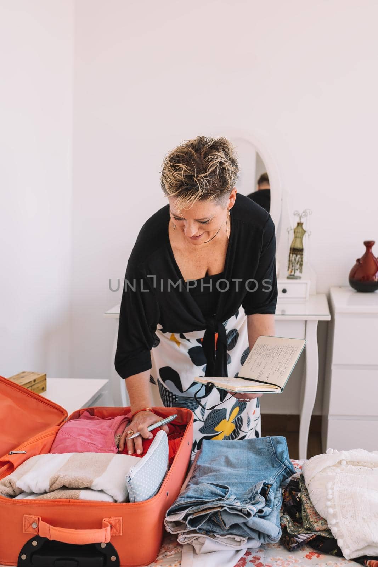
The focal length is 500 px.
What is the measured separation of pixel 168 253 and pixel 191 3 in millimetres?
1900

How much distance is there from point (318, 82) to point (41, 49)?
1.42 metres

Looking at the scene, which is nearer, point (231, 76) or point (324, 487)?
point (324, 487)

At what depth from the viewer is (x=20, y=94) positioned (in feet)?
7.29

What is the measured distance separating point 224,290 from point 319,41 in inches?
70.9

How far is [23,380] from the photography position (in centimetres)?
178

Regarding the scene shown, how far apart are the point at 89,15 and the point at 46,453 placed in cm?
254

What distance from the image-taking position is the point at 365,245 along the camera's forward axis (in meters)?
2.56

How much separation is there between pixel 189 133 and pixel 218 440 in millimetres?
2036

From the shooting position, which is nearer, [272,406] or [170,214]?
[170,214]

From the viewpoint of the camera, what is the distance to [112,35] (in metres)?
2.76

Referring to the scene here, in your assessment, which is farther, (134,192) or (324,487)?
(134,192)

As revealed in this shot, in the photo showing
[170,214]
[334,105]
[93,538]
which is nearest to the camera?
[93,538]

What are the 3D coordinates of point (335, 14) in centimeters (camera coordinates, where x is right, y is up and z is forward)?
(76, 140, 257)

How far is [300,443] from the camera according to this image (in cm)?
245

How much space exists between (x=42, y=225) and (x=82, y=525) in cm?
194

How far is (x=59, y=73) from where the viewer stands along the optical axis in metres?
2.66

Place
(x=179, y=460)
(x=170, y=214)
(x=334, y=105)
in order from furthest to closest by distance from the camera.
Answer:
(x=334, y=105) > (x=170, y=214) > (x=179, y=460)

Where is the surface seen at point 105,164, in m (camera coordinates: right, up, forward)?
(-0.48, 0.69, 2.86)

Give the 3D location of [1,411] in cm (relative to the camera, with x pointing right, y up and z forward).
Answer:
(-42, -29, 111)

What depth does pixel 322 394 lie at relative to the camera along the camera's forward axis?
2818 mm

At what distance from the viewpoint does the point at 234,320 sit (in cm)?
170

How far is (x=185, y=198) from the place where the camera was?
3.76ft
